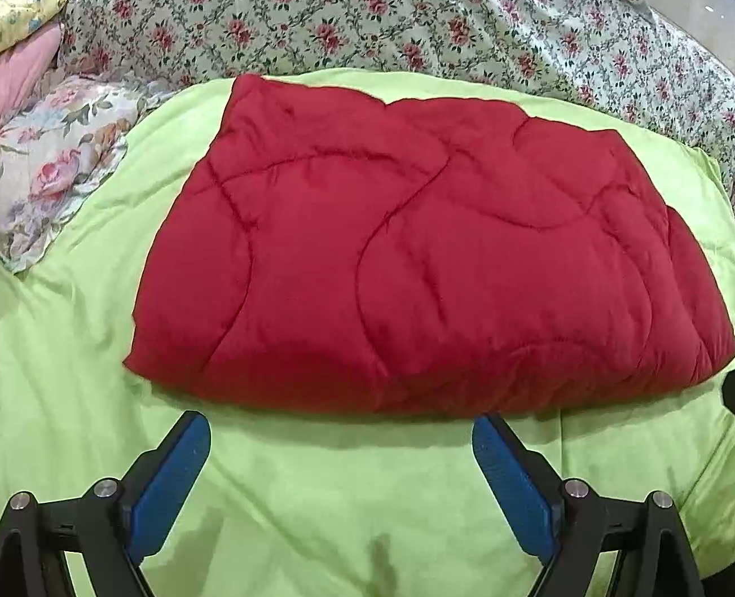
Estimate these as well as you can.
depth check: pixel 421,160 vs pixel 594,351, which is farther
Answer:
Pixel 421,160.
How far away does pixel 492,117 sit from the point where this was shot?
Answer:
Roughly 28.5cm.
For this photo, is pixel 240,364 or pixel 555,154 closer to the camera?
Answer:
Pixel 240,364.
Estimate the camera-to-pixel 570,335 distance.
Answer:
Roughly 17.0cm.
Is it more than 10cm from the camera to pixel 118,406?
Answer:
Yes.
